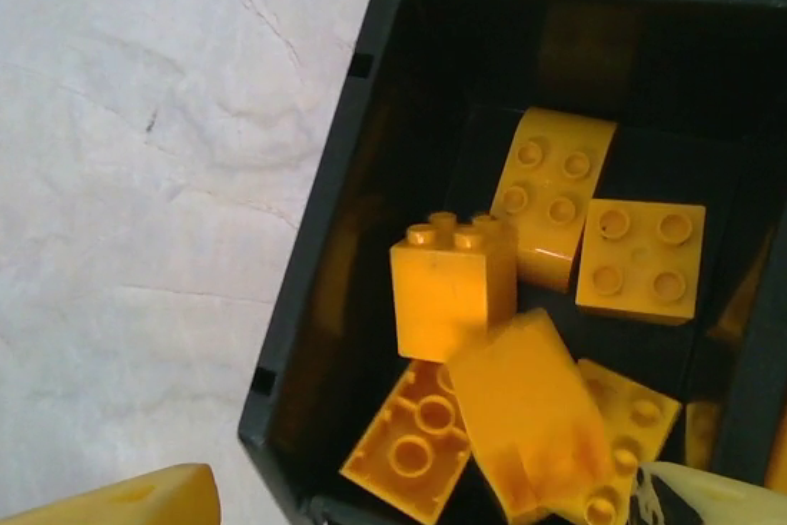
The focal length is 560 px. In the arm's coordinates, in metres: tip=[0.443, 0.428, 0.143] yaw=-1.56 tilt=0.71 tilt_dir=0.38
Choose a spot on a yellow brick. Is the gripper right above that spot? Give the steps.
Yellow brick: at (409, 458)
Going straight down, the gripper lands at: (491, 453)
Error right in the picture ~ -0.027 m
Error up in the picture ~ -0.004 m
Picture right, in the arm's axes = (cos(yaw), sin(yaw)) = (cos(-1.56), sin(-1.56)) = (0.011, -1.000)
Picture up, in the arm's axes = (-sin(yaw), cos(yaw)) = (1.000, 0.011)
Move = error right * picture right + error up * picture up = -0.027 * (0.011, -1.000) + (-0.004) * (1.000, 0.011) = (-0.004, 0.027) m
Goal = tip + move = (0.443, 0.428) + (-0.004, 0.027) = (0.439, 0.455) m
Length of the move = sqrt((-0.004)**2 + 0.027**2) = 0.027 m
Lined up (within 0.02 m)? 0.027 >= 0.02, so no
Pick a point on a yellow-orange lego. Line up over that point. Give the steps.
Yellow-orange lego: at (558, 149)
Going straight down, the gripper lands at: (491, 453)
Error right in the picture ~ 0.021 m
Error up in the picture ~ 0.097 m
Picture right, in the arm's axes = (cos(yaw), sin(yaw)) = (cos(-1.56), sin(-1.56)) = (0.011, -1.000)
Picture up, in the arm's axes = (-sin(yaw), cos(yaw)) = (1.000, 0.011)
Move = error right * picture right + error up * picture up = 0.021 * (0.011, -1.000) + 0.097 * (1.000, 0.011) = (0.097, -0.020) m
Goal = tip + move = (0.443, 0.428) + (0.097, -0.020) = (0.540, 0.408) m
Length of the move = sqrt(0.097**2 + (-0.020)**2) = 0.099 m
Already lined up (within 0.02 m)? 0.099 >= 0.02, so no
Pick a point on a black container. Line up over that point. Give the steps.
Black container: at (733, 75)
Going straight down, the gripper lands at: (491, 453)
Error right in the picture ~ 0.070 m
Error up in the picture ~ 0.099 m
Picture right, in the arm's axes = (cos(yaw), sin(yaw)) = (cos(-1.56), sin(-1.56)) = (0.011, -1.000)
Picture up, in the arm's axes = (-sin(yaw), cos(yaw)) = (1.000, 0.011)
Move = error right * picture right + error up * picture up = 0.070 * (0.011, -1.000) + 0.099 * (1.000, 0.011) = (0.100, -0.069) m
Goal = tip + move = (0.443, 0.428) + (0.100, -0.069) = (0.543, 0.359) m
Length of the move = sqrt(0.100**2 + (-0.069)**2) = 0.121 m
Already lined up (within 0.02 m)? 0.121 >= 0.02, so no
